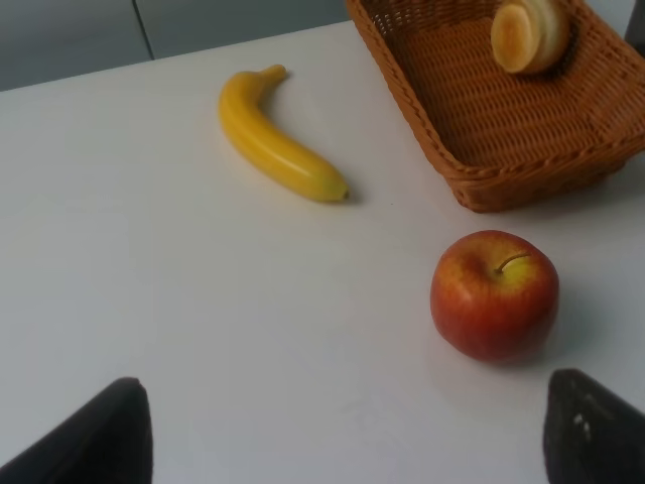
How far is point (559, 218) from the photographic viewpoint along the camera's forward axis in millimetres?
469

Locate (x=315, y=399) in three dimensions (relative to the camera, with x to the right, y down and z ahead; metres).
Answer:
(-0.004, 0.102, 0.389)

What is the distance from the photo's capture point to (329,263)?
0.454 meters

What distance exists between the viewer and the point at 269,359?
0.408 m

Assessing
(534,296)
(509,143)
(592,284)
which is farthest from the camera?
(509,143)

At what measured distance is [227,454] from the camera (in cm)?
37.1

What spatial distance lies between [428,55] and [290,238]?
247mm

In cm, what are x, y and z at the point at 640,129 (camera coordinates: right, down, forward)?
(24.4, -8.3, 47.4)

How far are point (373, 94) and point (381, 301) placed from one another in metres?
0.226

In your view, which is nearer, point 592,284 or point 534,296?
point 534,296

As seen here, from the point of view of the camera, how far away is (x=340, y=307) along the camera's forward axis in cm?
43.0

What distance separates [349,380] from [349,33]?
0.381 metres

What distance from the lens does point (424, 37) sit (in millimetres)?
608

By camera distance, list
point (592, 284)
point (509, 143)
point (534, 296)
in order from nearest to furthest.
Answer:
point (534, 296)
point (592, 284)
point (509, 143)

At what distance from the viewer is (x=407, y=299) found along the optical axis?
0.431m

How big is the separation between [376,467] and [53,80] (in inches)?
20.18

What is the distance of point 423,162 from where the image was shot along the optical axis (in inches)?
20.17

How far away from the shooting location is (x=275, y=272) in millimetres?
451

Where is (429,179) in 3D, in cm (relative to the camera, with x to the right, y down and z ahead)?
(8.8, -4.8, 50.0)

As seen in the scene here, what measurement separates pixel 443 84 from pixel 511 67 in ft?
0.195

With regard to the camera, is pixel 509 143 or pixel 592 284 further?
pixel 509 143

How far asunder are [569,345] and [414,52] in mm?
322
